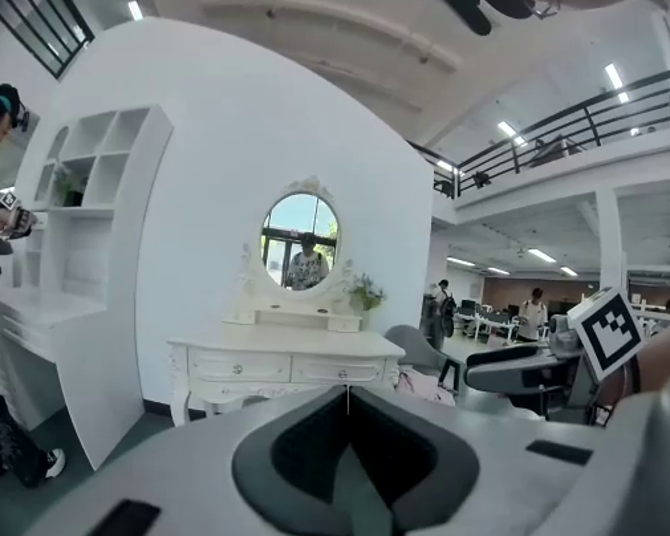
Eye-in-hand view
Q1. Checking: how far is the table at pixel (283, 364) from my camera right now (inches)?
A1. 28.4 inches

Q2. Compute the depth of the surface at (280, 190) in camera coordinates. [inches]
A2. 44.5 inches

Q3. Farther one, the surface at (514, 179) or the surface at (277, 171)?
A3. The surface at (514, 179)

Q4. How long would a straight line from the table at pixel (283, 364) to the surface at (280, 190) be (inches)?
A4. 36.5 inches

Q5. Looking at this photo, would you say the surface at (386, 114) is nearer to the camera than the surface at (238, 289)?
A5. Nope

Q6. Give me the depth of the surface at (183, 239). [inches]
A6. 39.4 inches

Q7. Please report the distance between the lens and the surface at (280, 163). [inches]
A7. 44.7 inches

